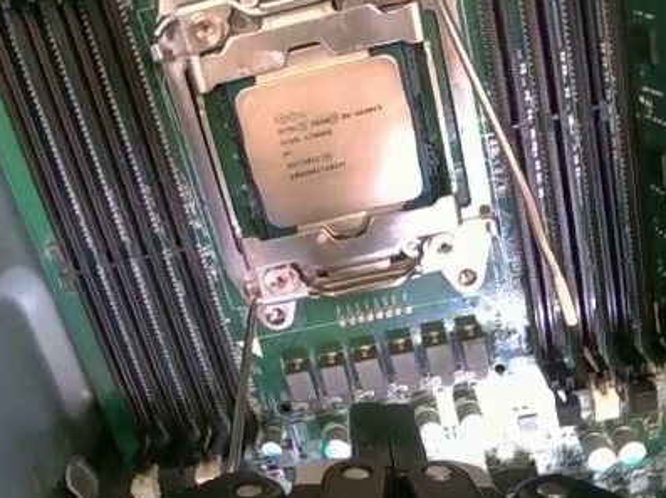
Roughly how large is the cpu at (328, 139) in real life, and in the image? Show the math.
Actual size ~ 4.4 cm
Endpoints: (247, 157), (413, 122)
Size in pixels = sqrt((413 - 247)**2 + (157 - 122)**2) = 170 px
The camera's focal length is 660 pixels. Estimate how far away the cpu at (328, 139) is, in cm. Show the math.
Depth = focal length * actual size / size in pixels = 660 * 4.4 / 170 = 17.1 cm
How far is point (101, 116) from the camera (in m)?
0.173
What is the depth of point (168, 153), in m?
0.181
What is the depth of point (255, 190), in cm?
17.6
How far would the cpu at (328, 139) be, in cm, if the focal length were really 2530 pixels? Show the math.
Depth = focal length * actual size / size in pixels = 2530 * 4.4 / 170 = 65.5 cm
